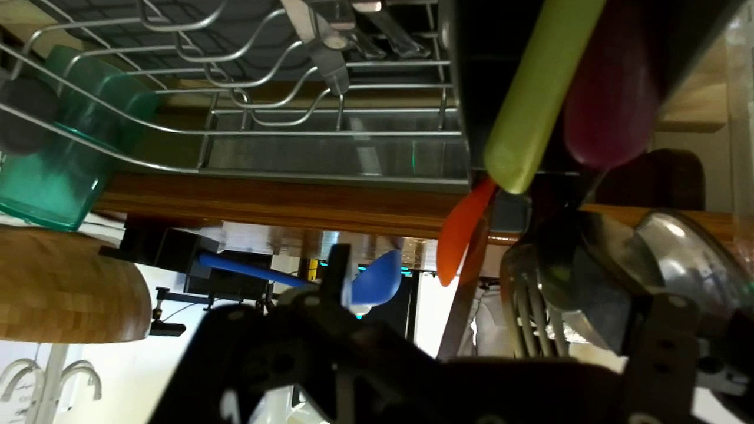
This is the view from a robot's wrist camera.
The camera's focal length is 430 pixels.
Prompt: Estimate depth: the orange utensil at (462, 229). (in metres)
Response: 0.200 m

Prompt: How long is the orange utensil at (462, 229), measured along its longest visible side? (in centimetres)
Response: 5.3 cm

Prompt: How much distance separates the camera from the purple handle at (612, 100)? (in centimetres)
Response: 10.6 cm

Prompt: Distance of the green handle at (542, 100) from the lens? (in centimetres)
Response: 11.2 cm

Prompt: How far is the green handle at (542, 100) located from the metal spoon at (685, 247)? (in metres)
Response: 0.075 m

